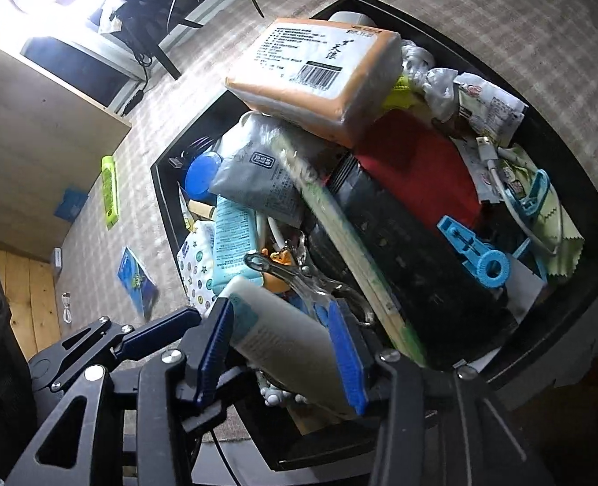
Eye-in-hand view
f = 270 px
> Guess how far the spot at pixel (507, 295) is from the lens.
Close to 4.9 inches.
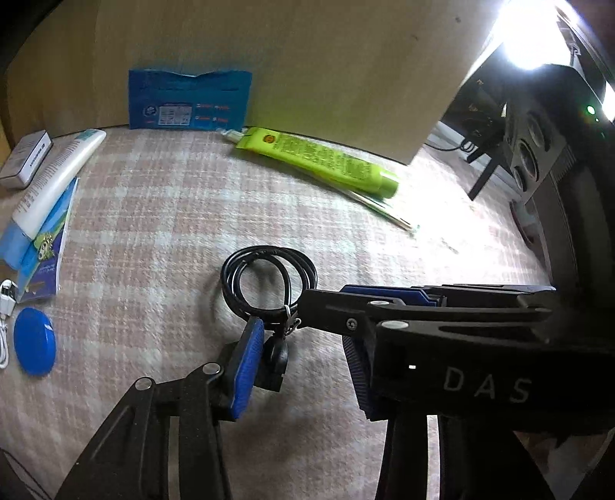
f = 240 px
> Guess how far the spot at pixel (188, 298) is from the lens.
Close to 5.4 inches.
